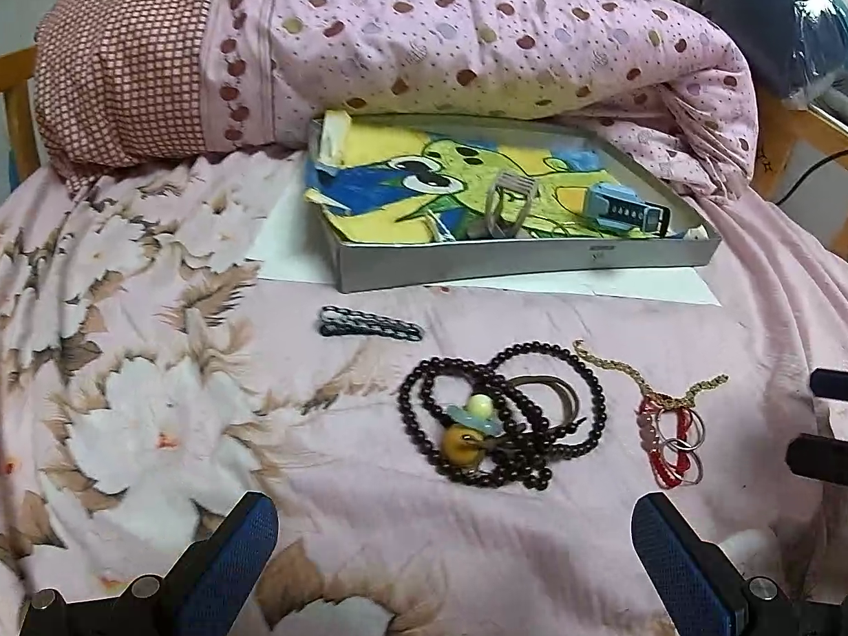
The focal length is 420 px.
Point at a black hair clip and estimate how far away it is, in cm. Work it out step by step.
Position in the image: (369, 323)
Opposite edges: (317, 320), (421, 327)
Size in pixels = sqrt((421 - 317)^2 + (327 - 320)^2) = 104 px
Actual size: about 5.7 cm
Distance from the camera = focal length * actual size / size in pixels = 420 * 5.7 / 104 = 23.0 cm
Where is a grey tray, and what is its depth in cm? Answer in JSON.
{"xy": [517, 263], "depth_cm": 27.2}
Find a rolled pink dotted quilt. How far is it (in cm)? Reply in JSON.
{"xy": [448, 36], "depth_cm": 30.3}
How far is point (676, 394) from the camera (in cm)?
22.8
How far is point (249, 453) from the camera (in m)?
0.152
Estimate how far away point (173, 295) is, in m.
0.217
